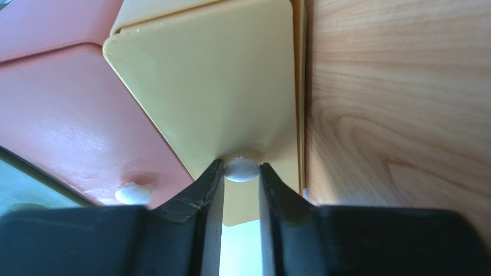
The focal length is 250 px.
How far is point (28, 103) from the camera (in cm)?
9.7
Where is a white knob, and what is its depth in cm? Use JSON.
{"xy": [242, 170], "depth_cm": 13.7}
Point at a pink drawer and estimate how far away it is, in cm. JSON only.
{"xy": [63, 115], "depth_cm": 10.2}
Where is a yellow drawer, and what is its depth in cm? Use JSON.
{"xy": [219, 92], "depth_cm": 10.3}
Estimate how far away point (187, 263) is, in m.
0.063
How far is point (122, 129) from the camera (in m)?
0.114
